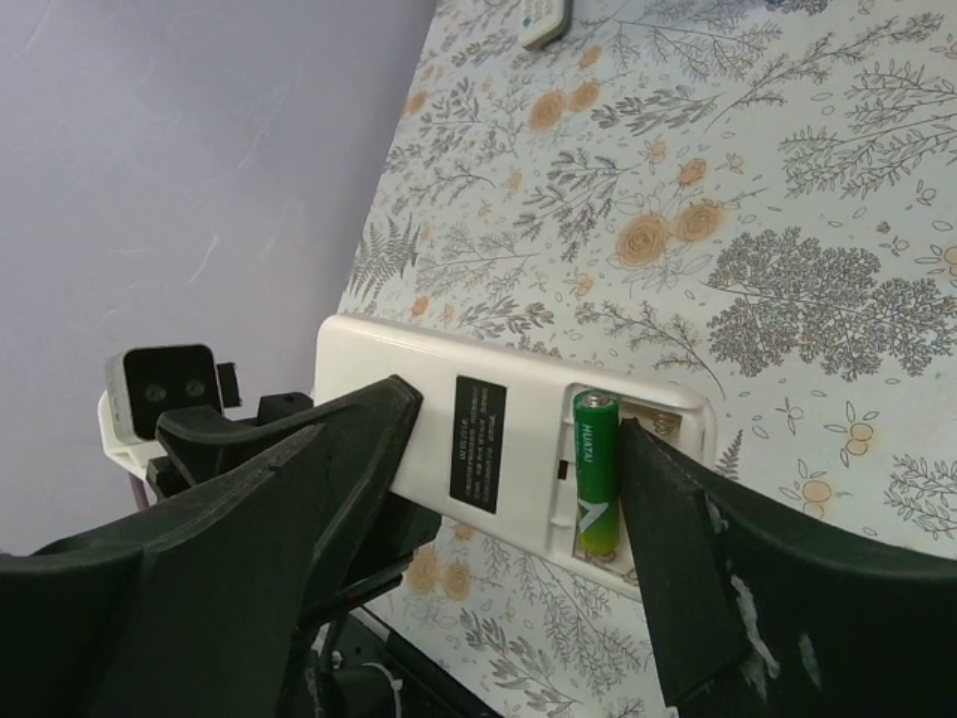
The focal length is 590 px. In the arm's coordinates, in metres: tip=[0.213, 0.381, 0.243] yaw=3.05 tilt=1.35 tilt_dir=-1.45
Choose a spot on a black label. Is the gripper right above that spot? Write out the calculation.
Black label: at (480, 400)
Going straight down, the gripper lands at: (505, 449)
Gap right in the picture ≈ -0.003 m
Gap up in the picture ≈ 0.014 m
Picture right, in the arm's axes = (cos(yaw), sin(yaw)) = (cos(3.05), sin(3.05)) = (-0.996, 0.091)
Picture up, in the arm's axes = (-sin(yaw), cos(yaw)) = (-0.091, -0.996)
Move = gap right × picture right + gap up × picture up = -0.003 × (-0.996, 0.091) + 0.014 × (-0.091, -0.996) = (0.002, -0.014) m
Goal = tip + move = (0.213, 0.381) + (0.002, -0.014) = (0.215, 0.367) m
Distance to move = √(0.002² + (-0.014)²) = 0.014 m
Lined up (within 0.02 m)? 0.014 < 0.02, so yes
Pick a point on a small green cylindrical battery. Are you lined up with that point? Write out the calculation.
Small green cylindrical battery: at (592, 407)
Going straight down, the gripper lands at: (505, 449)
Gap right in the picture ≈ 0.032 m
Gap up in the picture ≈ 0.004 m
Picture right, in the arm's axes = (cos(yaw), sin(yaw)) = (cos(3.05), sin(3.05)) = (-0.996, 0.091)
Picture up, in the arm's axes = (-sin(yaw), cos(yaw)) = (-0.091, -0.996)
Move = gap right × picture right + gap up × picture up = 0.032 × (-0.996, 0.091) + 0.004 × (-0.091, -0.996) = (-0.032, -0.001) m
Goal = tip + move = (0.213, 0.381) + (-0.032, -0.001) = (0.181, 0.380) m
Distance to move = √((-0.032)² + (-0.001)²) = 0.032 m
Lined up (within 0.02 m)? 0.032 ≥ 0.02, so no
